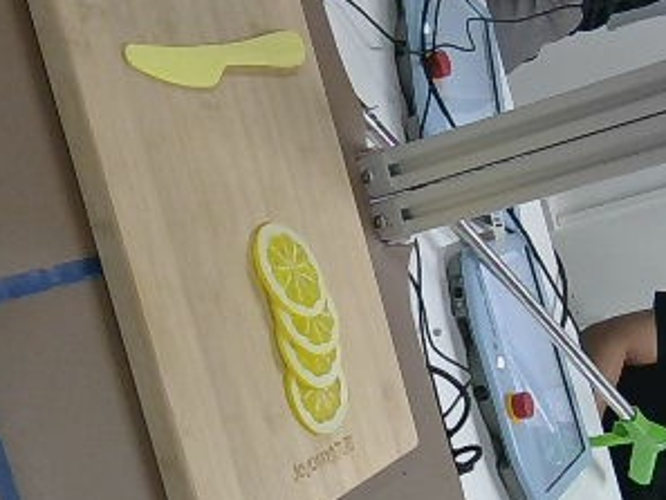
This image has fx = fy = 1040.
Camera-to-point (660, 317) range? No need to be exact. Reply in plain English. Somewhere near 69 inches.
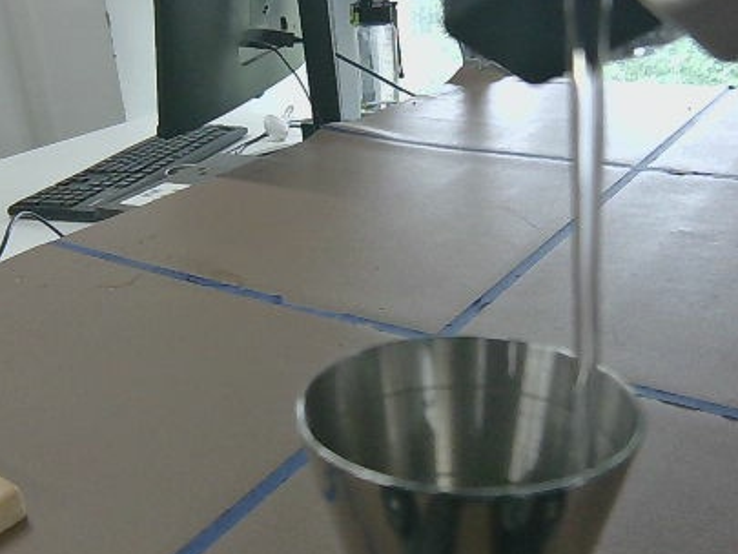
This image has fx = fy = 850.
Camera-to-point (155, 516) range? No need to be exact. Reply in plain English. Somewhere near 16 inches.
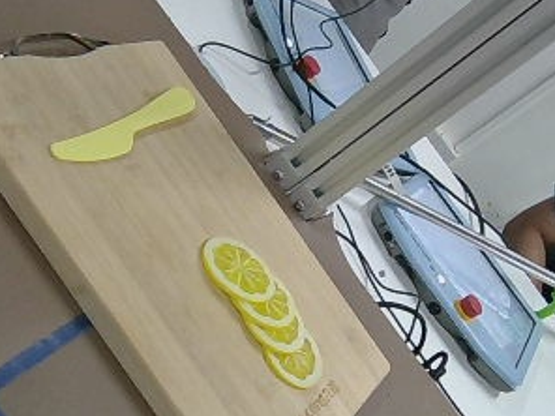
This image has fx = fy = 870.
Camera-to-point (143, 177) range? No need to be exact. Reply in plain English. Somewhere near 24 inches.
